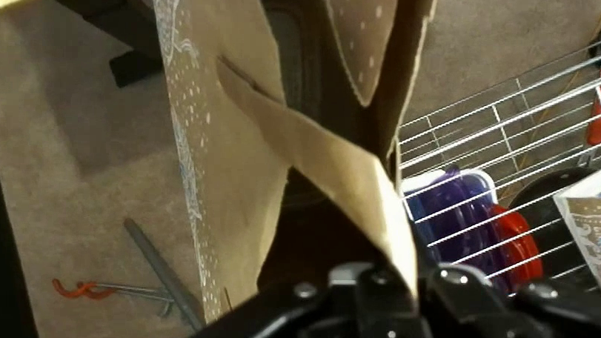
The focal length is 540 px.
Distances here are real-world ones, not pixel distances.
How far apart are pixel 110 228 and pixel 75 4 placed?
887mm

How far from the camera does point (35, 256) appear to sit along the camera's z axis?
62.77 inches

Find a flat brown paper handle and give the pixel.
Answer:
(347,169)

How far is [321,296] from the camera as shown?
0.12 m

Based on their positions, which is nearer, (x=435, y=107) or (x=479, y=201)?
(x=479, y=201)

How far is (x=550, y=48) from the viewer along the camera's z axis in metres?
1.60

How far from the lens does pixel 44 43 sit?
1.58 meters

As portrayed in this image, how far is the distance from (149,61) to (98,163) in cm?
33.3

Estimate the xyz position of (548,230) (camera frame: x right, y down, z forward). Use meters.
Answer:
(0.357, 0.090, 0.784)

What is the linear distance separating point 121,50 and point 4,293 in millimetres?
757

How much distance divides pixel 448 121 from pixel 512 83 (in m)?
0.22

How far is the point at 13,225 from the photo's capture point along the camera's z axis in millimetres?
1592

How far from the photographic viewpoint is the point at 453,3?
62.63 inches

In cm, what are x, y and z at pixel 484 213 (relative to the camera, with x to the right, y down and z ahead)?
(26.0, 6.4, 77.0)

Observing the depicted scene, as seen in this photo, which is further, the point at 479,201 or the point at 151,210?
the point at 151,210

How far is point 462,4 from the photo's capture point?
159.2 cm

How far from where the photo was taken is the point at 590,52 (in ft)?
5.05

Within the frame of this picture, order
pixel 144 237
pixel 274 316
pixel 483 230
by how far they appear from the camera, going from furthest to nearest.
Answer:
pixel 144 237
pixel 483 230
pixel 274 316
